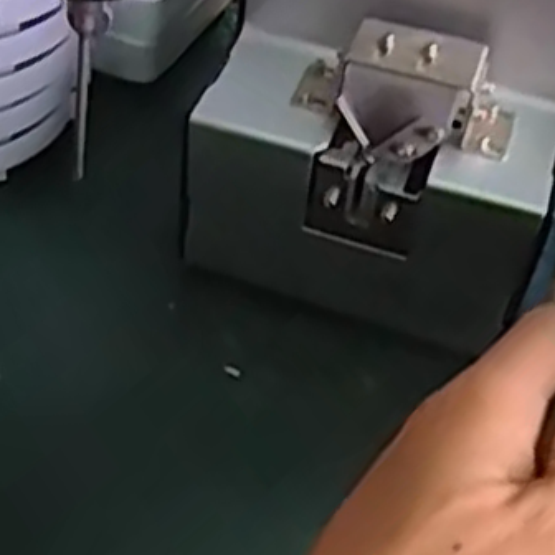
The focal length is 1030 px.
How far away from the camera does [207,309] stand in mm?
399

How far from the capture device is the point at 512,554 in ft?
0.709

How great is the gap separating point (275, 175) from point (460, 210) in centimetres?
7.0

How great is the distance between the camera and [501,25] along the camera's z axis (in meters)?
0.366

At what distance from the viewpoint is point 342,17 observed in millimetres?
376

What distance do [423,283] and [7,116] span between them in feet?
0.581

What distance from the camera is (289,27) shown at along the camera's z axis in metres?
0.384

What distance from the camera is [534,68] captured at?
0.367 m

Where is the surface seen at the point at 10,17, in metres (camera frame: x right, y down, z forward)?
(-0.101, -0.099, 0.379)

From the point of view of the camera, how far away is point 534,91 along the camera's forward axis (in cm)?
37.0

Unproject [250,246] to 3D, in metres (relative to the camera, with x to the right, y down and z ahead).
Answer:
(-0.011, -0.012, 0.399)

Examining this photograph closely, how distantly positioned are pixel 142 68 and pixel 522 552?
12.78 inches

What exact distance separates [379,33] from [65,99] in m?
0.152

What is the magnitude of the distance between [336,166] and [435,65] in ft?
0.150

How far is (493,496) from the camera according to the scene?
22.3cm

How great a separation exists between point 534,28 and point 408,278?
9.6cm

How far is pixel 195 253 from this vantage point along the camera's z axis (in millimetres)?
399

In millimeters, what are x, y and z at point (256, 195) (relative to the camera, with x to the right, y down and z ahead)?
(-8, -31, 385)
